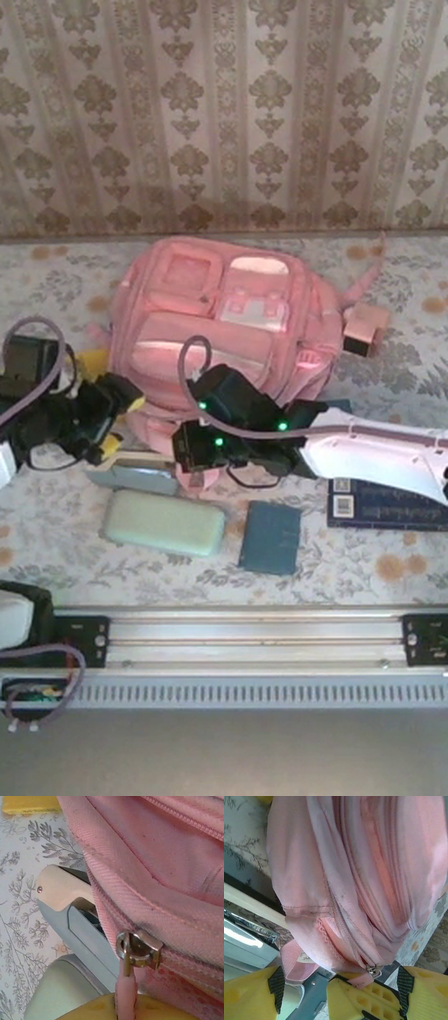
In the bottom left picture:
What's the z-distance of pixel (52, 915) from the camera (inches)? It's about 8.6 inches away.
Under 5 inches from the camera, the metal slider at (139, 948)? yep
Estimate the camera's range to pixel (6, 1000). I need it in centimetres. Estimated at 30.2 centimetres.
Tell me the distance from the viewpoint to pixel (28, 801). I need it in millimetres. Somewhere near 297 millimetres.
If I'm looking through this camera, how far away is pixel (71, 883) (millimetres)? It's 202 millimetres away.
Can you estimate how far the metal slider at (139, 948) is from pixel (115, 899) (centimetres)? 2.3 centimetres
